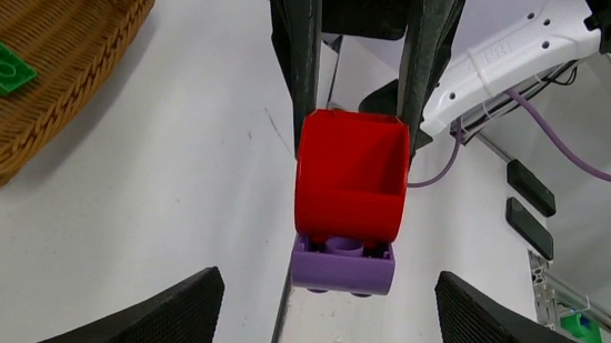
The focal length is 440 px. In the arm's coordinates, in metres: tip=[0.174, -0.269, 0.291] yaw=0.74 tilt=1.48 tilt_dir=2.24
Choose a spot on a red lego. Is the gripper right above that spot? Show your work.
Red lego: pixel (351, 174)
Where the gripper would land: (326, 278)
Error right in the picture ≈ -0.016 m, after correcting for the viewing angle (in raw pixels, the point is right of the landing spot)
Error up in the picture ≈ 0.015 m
Picture right, in the arm's axes = (cos(yaw), sin(yaw)) = (cos(0.74), sin(0.74)) = (0.738, 0.674)
Picture up, in the arm's axes = (-sin(yaw), cos(yaw)) = (-0.674, 0.738)
Move = error right × picture right + error up × picture up = -0.016 × (0.738, 0.674) + 0.015 × (-0.674, 0.738) = (-0.022, 0.000) m
Target = tip + move = (0.174, -0.269) + (-0.022, 0.000) = (0.152, -0.269) m
Length of the move = √((-0.022)² + 0.000²) = 0.022 m
Lined up (within 0.02 m)? 0.022 ≥ 0.02, so no
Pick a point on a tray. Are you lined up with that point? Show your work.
Tray: pixel (68, 24)
Where the gripper would land: (326, 278)
Error right in the picture ≈ -0.154 m
Error up in the picture ≈ 0.334 m
Picture right, in the arm's axes = (cos(yaw), sin(yaw)) = (cos(0.74), sin(0.74)) = (0.738, 0.674)
Picture up, in the arm's axes = (-sin(yaw), cos(yaw)) = (-0.674, 0.738)
Move = error right × picture right + error up × picture up = -0.154 × (0.738, 0.674) + 0.334 × (-0.674, 0.738) = (-0.339, 0.143) m
Target = tip + move = (0.174, -0.269) + (-0.339, 0.143) = (-0.165, -0.126) m
Length of the move = √((-0.339)² + 0.143²) = 0.368 m
Lined up (within 0.02 m)? 0.368 ≥ 0.02, so no
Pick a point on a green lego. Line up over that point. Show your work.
Green lego: pixel (7, 63)
Where the gripper would land: (326, 278)
Error right in the picture ≈ -0.171 m
Error up in the picture ≈ 0.239 m
Picture right, in the arm's axes = (cos(yaw), sin(yaw)) = (cos(0.74), sin(0.74)) = (0.738, 0.674)
Picture up, in the arm's axes = (-sin(yaw), cos(yaw)) = (-0.674, 0.738)
Move = error right × picture right + error up × picture up = -0.171 × (0.738, 0.674) + 0.239 × (-0.674, 0.738) = (-0.287, 0.061) m
Target = tip + move = (0.174, -0.269) + (-0.287, 0.061) = (-0.113, -0.208) m
Length of the move = √((-0.287)² + 0.061²) = 0.293 m
Lined up before the move (within 0.02 m)? 0.293 ≥ 0.02, so no
